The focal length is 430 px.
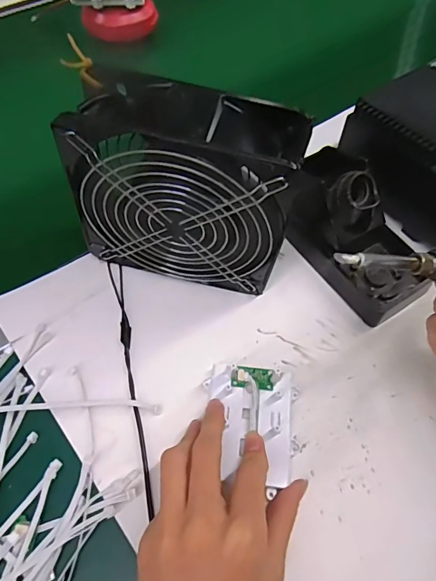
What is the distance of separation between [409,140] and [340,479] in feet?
0.901

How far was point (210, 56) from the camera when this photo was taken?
1.005 m

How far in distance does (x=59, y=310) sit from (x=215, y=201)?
6.43 inches

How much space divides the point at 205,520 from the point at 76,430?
126 millimetres

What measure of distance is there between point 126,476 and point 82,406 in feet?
0.191

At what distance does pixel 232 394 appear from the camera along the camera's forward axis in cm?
31.3

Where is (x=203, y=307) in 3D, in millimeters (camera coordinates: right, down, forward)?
(-13, 14, 363)

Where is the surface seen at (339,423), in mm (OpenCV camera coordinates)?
(89, 98, 317)

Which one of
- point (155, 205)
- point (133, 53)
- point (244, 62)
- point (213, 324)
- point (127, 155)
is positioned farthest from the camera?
point (244, 62)

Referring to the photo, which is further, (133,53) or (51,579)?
(133,53)

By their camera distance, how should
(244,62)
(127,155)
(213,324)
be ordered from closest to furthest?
(127,155) < (213,324) < (244,62)

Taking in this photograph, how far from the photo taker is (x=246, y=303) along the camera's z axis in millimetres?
365

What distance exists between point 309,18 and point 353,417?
40.24 inches

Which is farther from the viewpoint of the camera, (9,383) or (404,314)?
(404,314)

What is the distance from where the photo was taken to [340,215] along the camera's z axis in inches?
13.92

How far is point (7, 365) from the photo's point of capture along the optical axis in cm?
32.0

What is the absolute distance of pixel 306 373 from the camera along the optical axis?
1.101 feet

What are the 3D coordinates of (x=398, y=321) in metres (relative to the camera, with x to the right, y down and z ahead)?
(0.148, 0.025, 0.355)

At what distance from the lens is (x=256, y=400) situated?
1.014 ft

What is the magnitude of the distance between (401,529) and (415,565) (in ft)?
0.067

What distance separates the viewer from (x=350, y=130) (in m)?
0.401

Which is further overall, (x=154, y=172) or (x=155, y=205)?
(x=155, y=205)

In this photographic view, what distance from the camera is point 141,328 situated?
1.129ft
